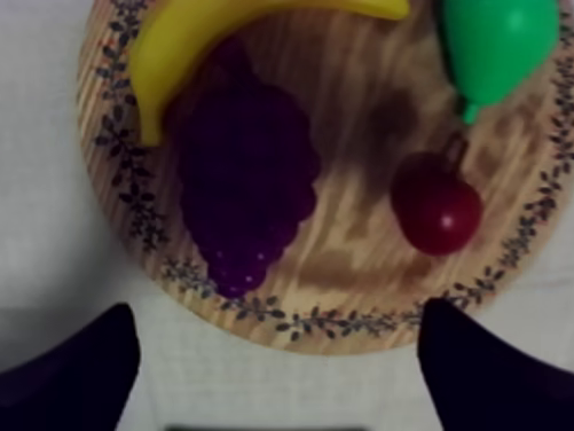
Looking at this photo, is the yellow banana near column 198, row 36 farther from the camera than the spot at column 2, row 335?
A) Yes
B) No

B

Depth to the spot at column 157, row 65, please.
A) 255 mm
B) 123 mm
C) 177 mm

C

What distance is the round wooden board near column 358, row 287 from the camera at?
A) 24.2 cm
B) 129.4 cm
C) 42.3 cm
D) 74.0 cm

A

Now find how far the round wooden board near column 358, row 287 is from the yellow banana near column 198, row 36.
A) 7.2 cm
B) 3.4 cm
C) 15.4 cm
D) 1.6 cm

C

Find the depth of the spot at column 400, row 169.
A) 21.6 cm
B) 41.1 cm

A

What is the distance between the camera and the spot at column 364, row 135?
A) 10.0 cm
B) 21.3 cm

B

